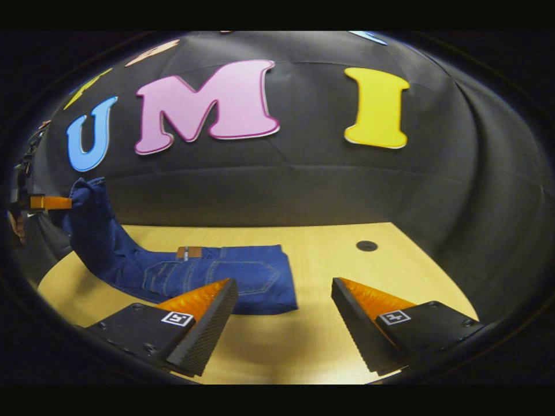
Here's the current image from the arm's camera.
how far away is the surface at x=181, y=166 from the camera in this shot
(a) 100.3 cm (b) 21.7 cm (c) 215.7 cm (d) 46.6 cm
-> d
Between the surface at x=340, y=264 and the surface at x=206, y=127, how far is it?
(a) 106.4 cm (b) 50.1 cm
-> b
Quick one: depth of the surface at x=157, y=299?
(a) 26.5 cm (b) 49.5 cm
-> a
Say the depth of the surface at x=221, y=269.
(a) 14.1 cm (b) 34.7 cm (c) 22.1 cm (d) 9.0 cm
-> b
Say which is more distant from the camera: the surface at x=340, y=264 or the surface at x=290, y=211.
(a) the surface at x=340, y=264 (b) the surface at x=290, y=211
-> b
